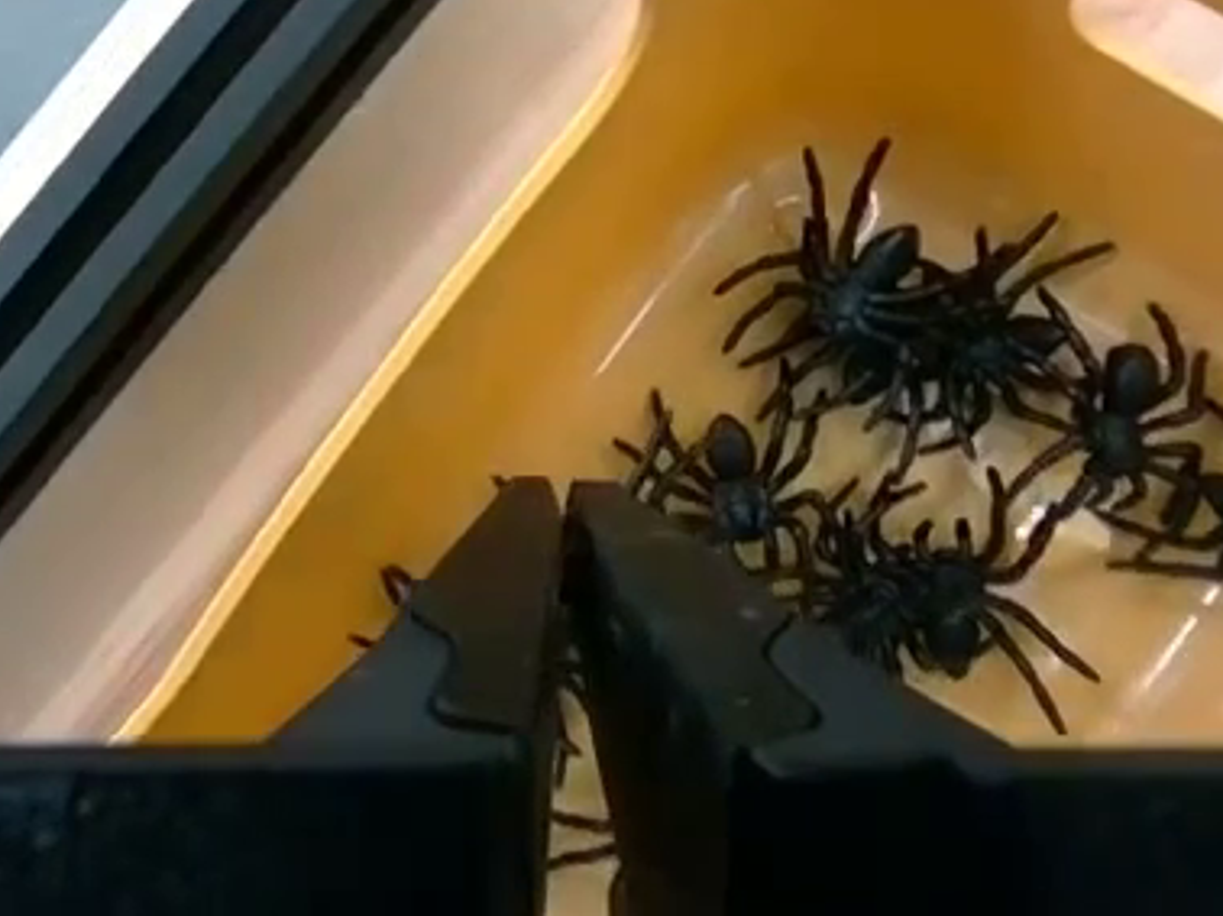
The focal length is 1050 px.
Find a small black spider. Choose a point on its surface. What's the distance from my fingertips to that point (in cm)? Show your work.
Where the fingertips would meet: at (569, 526), depth ≈ 11.0 cm
Small black spider: at (904, 597), depth ≈ 12.7 cm
Ahead = object depth - fingertip depth = 12.7 - 11.0 = 1.7 cm
Right of the fingertips ≈ 4.2 cm
Down from the fingertips ≈ 1.2 cm
Straight-line distance = √(ahead² + right² + down²) = √(1.7² + 4.2² + 1.2²) = 4.7 cm
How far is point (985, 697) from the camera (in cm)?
12.7
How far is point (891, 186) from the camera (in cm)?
13.3
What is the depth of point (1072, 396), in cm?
12.6
